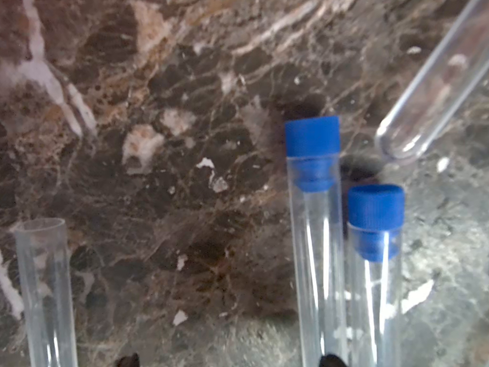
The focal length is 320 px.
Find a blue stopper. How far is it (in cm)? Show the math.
Position in the image: (312, 134)
Edges: (311, 118), (315, 192)
Apparent size = √((315 - 311)² + (192 - 118)²) = 74 px
Physical size ≈ 2.0 cm
Distance from the camera = focal length · physical size / apparent size = 320 · 2.0 / 74 = 8.6 cm
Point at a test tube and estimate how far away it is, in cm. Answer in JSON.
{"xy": [43, 253], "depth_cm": 11.7}
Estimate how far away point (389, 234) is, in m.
0.094
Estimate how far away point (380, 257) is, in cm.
9.7
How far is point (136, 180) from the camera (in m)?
0.110
